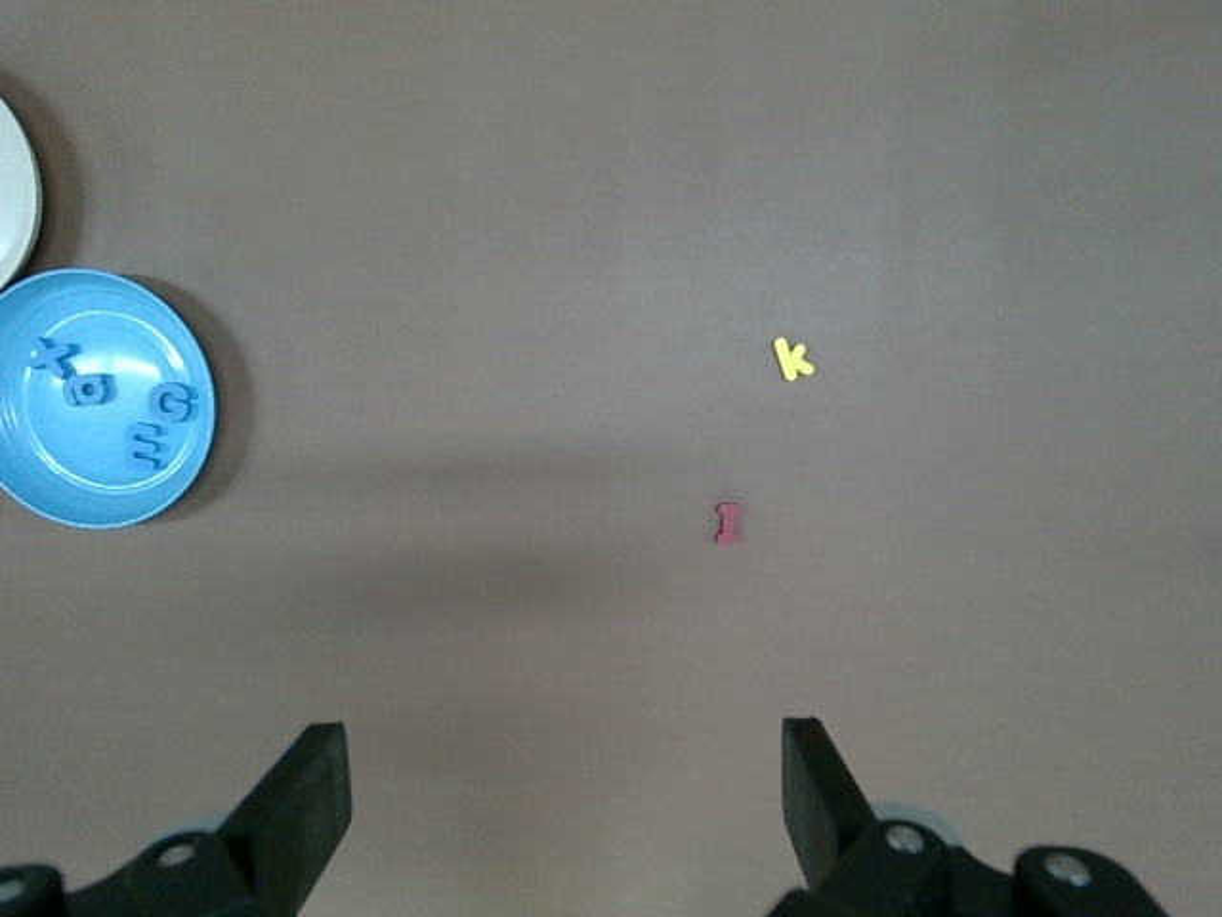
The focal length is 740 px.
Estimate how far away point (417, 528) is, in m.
0.587
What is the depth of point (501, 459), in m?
0.578
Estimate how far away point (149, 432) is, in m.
0.577
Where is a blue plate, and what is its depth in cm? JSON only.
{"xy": [107, 400], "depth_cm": 57.7}
